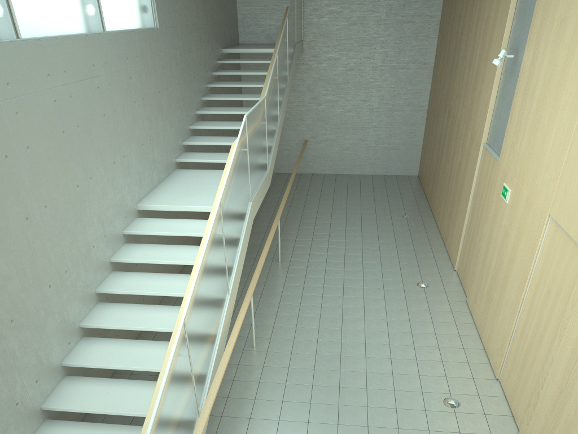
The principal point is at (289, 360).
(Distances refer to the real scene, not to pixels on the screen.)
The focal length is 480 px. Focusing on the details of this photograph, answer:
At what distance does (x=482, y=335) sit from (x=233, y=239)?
355 centimetres

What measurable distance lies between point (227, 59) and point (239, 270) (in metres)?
7.53

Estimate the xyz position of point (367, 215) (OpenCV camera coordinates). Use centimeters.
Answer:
(173, -319, 1052)

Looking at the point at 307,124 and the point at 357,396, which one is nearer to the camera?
the point at 357,396

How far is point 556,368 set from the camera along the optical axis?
4.25m

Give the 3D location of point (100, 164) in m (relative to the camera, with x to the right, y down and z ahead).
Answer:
(-2.12, -2.20, 5.38)

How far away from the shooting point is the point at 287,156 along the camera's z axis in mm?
13039

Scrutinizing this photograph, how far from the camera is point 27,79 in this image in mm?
4089

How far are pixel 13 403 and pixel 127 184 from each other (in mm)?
3272

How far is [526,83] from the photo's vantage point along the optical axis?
5.35m

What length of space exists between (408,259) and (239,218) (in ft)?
13.5

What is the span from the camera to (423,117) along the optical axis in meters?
12.1

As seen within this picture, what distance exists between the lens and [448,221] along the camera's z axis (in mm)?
8927

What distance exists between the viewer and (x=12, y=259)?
403 cm

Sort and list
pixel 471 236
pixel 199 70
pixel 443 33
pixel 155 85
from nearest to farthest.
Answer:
pixel 155 85 < pixel 471 236 < pixel 199 70 < pixel 443 33

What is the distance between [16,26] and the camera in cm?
396

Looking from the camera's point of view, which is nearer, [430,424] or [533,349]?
[533,349]

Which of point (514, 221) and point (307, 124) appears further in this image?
point (307, 124)

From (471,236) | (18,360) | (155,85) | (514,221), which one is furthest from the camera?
(471,236)

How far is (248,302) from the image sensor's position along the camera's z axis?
5.67 meters

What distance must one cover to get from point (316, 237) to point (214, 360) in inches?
218

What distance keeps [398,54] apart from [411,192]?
10.5 ft

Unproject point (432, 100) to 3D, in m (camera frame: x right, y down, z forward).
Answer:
(3.40, -6.16, 11.36)
